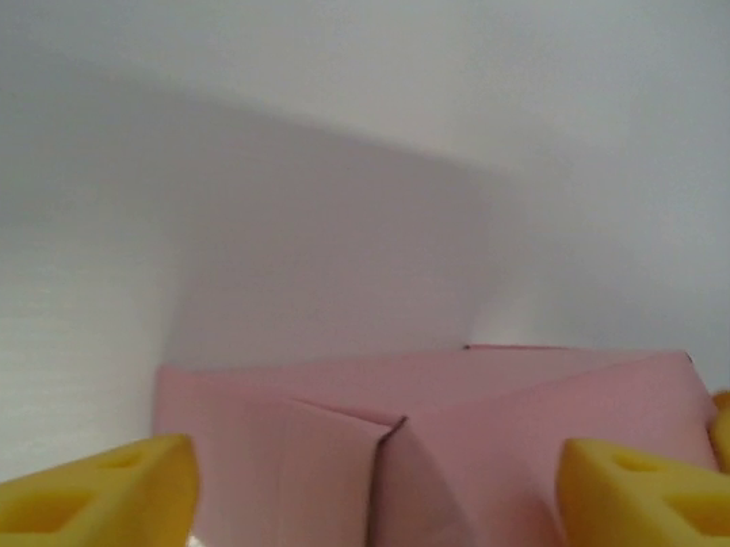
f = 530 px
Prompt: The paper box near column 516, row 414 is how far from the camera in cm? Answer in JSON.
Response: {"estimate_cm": 10.8}

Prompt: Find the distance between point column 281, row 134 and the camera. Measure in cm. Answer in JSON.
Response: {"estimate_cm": 19.3}

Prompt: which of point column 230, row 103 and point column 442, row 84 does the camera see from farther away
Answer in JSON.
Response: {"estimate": "point column 442, row 84"}

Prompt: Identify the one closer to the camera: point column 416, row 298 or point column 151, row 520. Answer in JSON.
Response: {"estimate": "point column 151, row 520"}

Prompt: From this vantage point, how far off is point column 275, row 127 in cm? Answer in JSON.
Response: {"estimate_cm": 19.2}

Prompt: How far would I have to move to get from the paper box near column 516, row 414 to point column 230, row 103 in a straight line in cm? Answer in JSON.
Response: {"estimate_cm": 13.6}

